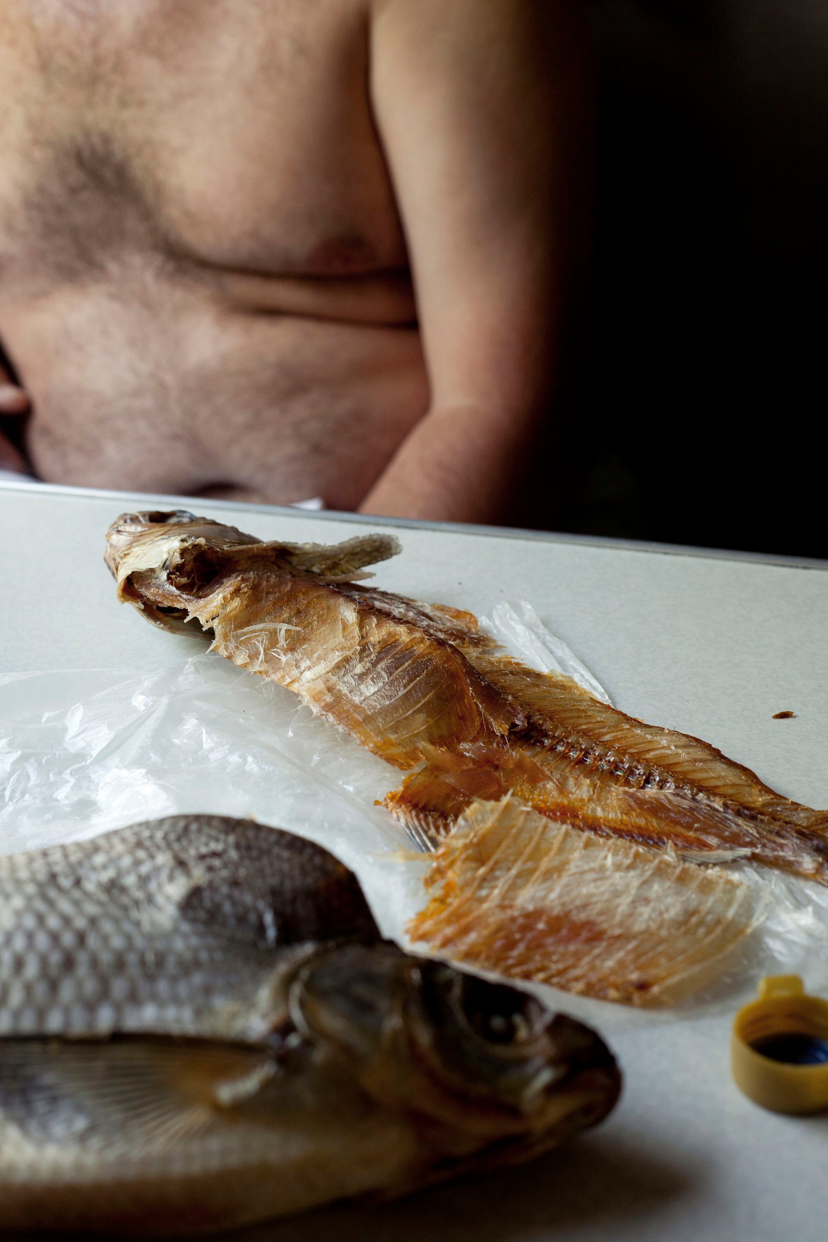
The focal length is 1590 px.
- camera-to-spot at pixel <54, 878> distance (cm): 36.9
- camera depth of the split dried fish fillet at pixel <580, 908> (cm): 41.8
- camera-to-spot at pixel <1, 736> distance (cm): 50.8
- point-to-point distance the split dried fish fillet at pixel <580, 908>–the spot at pixel <1, 736> (cm): 20.1
- the spot at pixel <624, 1031> depth (from camera) (cm): 39.2
- camera range to the spot at pixel <55, 925> (cm): 35.3
